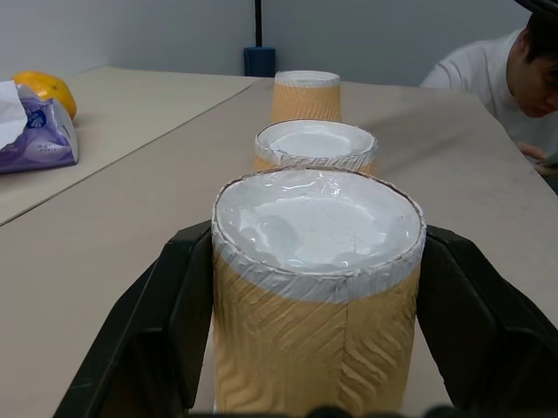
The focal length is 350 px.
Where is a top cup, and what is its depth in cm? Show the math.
Position in the image: (305, 95)
Edge pixels: (273, 97), (339, 95)
Size in the image = sqrt((339 - 273)^2 + (97 - 95)^2) = 66 px
Physical size ≈ 5.3 cm
Distance = focal length * physical size / size in the image = 350 * 5.3 / 66 = 28.1 cm
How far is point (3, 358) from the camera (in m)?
0.14
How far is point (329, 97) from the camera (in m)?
0.27
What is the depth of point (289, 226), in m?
0.08
